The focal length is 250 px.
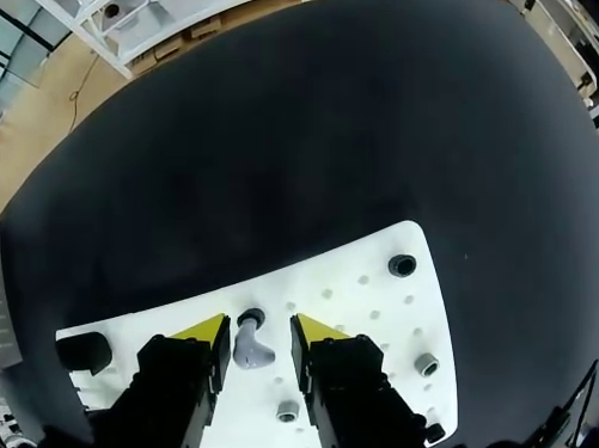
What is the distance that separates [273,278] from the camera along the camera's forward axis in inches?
4.99

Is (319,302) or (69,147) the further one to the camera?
(69,147)

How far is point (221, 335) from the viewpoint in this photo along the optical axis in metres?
0.087

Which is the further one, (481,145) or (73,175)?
(73,175)

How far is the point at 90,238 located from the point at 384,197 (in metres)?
0.209

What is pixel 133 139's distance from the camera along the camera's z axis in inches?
6.02

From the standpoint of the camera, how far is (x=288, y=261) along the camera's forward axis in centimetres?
13.5

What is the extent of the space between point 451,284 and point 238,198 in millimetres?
135

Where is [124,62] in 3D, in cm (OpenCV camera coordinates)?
(-94.6, -92.9, 94.9)

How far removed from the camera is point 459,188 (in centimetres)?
13.3

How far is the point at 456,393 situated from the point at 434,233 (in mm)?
105

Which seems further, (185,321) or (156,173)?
(156,173)

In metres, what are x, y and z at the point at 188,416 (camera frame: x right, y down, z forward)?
(-0.027, 0.051, 0.047)

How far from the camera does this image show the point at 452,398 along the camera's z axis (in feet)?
0.358

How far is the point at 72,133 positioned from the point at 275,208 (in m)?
0.229

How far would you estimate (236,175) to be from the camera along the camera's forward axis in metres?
0.143

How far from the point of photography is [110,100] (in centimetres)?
16.3

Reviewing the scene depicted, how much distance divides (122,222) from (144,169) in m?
0.041

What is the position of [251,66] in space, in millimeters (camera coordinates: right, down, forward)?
(-31, -113, 152)

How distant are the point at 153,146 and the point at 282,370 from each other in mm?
167

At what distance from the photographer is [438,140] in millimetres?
137
